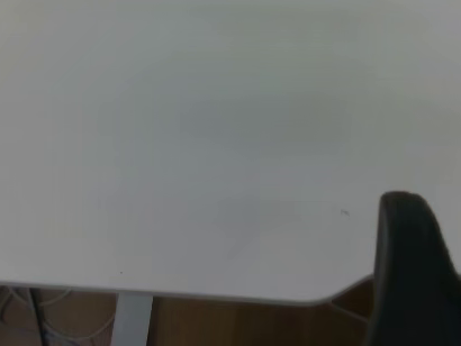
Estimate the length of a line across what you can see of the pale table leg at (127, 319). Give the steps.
True span ≈ 5.9 cm
Edge pixels: (115, 318), (149, 323)
Span in the image = √((149 − 115)² + (323 − 318)²) = 34 px
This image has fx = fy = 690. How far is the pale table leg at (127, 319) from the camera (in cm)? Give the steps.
Distance = focal length × true span ÷ span in the image = 690 × 5.9 ÷ 34 = 119.7 cm
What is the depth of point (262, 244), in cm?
45.4
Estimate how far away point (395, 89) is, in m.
0.504
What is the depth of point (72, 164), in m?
0.480
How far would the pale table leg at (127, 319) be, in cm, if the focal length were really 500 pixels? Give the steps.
Distance = focal length × true span ÷ span in the image = 500 × 5.9 ÷ 34 = 86.8 cm
